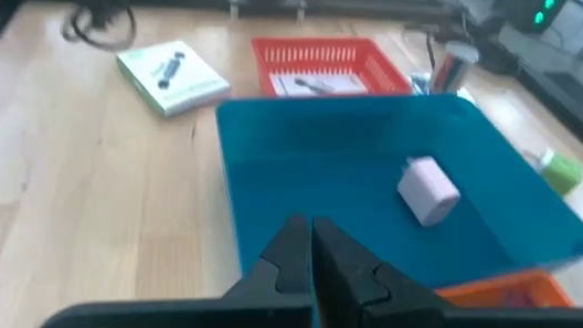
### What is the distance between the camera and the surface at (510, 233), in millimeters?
approx. 315 millimeters

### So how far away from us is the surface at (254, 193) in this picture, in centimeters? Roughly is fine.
approx. 32 centimeters

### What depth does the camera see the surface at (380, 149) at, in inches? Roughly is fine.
approx. 15 inches

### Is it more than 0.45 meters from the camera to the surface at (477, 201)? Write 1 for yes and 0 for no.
0

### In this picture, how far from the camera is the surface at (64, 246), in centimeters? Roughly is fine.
approx. 26 centimeters

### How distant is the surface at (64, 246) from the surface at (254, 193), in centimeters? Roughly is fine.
approx. 15 centimeters

